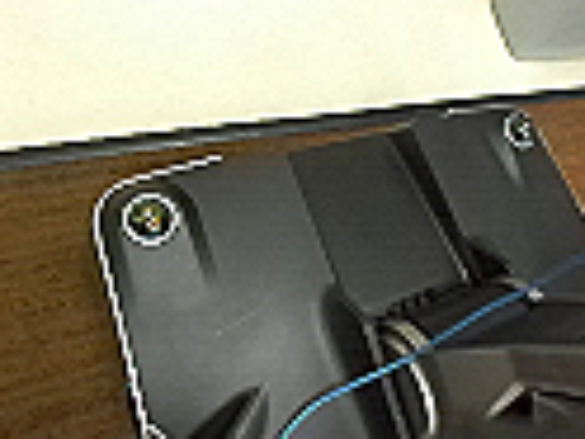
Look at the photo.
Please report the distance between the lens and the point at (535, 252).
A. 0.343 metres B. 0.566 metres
B

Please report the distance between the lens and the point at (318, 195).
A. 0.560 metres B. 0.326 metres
A

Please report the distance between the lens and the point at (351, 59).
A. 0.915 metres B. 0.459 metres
A

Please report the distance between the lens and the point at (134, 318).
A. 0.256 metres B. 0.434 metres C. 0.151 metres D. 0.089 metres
B

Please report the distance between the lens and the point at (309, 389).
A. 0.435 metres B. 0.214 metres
A

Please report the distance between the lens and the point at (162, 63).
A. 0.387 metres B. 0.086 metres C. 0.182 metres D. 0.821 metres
D

